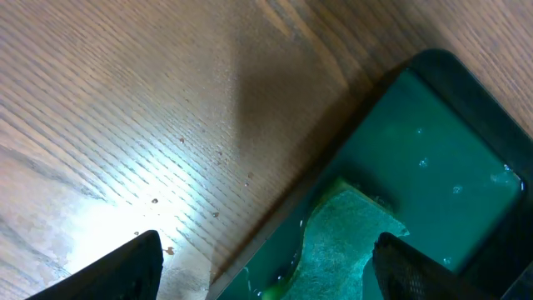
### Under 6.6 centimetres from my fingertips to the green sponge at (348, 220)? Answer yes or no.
No

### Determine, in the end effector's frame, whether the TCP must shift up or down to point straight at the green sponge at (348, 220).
Down

